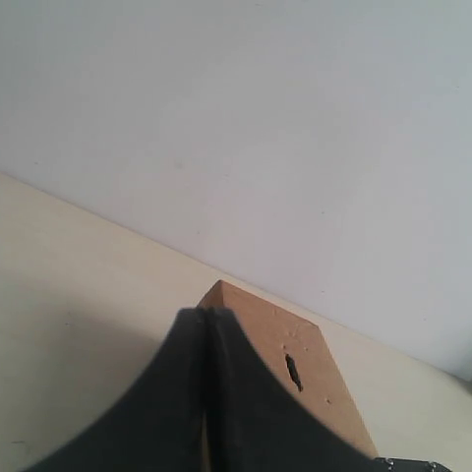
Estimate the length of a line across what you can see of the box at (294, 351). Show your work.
Physical size ≈ 17.5 cm
Edge pixels: (220, 280), (359, 413)
Apparent size = sqrt((359 - 220)^2 + (413 - 280)^2) = 192 px
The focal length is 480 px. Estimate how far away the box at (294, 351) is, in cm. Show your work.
Distance from the camera = focal length * physical size / apparent size = 480 * 17.5 / 192 = 43.8 cm
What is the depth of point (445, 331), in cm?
88.6
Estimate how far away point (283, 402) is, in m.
0.077
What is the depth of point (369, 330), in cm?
86.8
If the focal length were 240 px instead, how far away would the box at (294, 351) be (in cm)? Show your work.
Distance from the camera = focal length * physical size / apparent size = 240 * 17.5 / 192 = 21.9 cm
